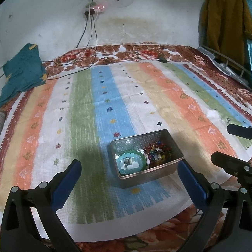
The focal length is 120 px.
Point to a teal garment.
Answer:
[22,71]

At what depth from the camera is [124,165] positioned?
282mm

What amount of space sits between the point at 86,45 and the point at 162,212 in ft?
3.901

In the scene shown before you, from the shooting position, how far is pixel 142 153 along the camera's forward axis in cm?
30.2

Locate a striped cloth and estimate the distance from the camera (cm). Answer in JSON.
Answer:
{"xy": [165, 93], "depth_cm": 50.1}

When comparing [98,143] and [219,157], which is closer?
[219,157]

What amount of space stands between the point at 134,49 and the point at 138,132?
0.851m

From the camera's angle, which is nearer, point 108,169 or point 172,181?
point 172,181

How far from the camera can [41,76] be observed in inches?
25.51

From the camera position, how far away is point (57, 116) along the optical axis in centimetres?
40.4

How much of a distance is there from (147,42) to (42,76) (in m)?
0.973

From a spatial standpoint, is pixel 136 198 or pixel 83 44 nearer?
pixel 136 198

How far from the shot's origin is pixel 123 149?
293 millimetres

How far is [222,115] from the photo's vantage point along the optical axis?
41.5cm

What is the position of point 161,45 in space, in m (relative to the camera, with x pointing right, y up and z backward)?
(0.355, 0.816, -0.961)

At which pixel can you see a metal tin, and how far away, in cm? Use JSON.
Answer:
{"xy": [177, 155], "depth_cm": 24.5}

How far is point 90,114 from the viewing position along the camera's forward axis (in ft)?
1.357

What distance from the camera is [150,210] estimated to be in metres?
0.187

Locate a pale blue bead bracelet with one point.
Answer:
(125,159)

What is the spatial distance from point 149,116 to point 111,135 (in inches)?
5.70

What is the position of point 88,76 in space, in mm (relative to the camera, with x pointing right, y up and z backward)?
(-216, 279, -617)
